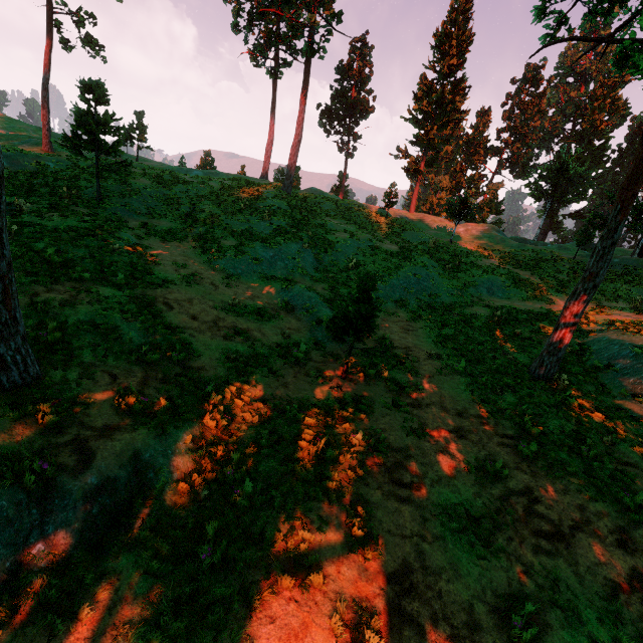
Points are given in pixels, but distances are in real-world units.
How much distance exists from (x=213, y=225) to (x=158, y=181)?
27.1 feet

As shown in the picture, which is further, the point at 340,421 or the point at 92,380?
the point at 340,421

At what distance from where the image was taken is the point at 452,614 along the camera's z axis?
16.9 ft

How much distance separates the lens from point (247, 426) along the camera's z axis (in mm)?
7902

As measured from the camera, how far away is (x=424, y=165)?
4309cm

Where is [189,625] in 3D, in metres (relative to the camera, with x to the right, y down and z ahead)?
(-1.75, 4.02, 4.25)

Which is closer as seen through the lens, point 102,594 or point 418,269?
point 102,594

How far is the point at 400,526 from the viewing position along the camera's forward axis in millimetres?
6340

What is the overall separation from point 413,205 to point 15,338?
44711 millimetres

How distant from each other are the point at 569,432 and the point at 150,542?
1121 cm

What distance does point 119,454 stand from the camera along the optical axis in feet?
19.1

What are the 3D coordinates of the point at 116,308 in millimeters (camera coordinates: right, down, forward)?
(-6126, -374, 9586)

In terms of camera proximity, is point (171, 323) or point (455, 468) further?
point (171, 323)

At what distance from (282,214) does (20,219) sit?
14924mm

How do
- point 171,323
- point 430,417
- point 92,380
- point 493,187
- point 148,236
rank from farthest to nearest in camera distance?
1. point 493,187
2. point 148,236
3. point 171,323
4. point 430,417
5. point 92,380

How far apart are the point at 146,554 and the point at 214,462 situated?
1828 mm

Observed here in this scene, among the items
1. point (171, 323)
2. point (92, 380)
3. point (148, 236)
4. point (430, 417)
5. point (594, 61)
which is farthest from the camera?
point (594, 61)

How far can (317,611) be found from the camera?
4758 mm

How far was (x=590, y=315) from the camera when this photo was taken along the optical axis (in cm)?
1711

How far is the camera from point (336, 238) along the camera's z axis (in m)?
22.6

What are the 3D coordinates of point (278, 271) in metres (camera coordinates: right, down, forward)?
(-2.30, -2.68, 17.30)

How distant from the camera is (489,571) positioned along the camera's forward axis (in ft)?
19.3

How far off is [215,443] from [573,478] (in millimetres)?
9071
